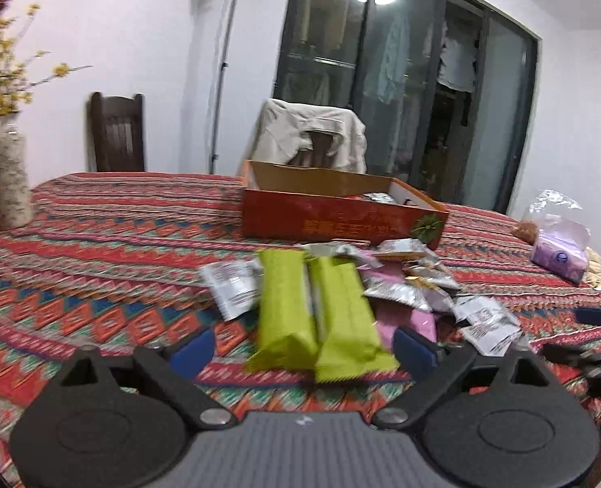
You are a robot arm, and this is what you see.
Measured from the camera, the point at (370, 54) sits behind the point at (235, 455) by 7.0 feet.
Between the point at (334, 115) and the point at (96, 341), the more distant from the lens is the point at (334, 115).
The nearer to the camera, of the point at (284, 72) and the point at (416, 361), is the point at (416, 361).
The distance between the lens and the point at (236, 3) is 4.9 feet.
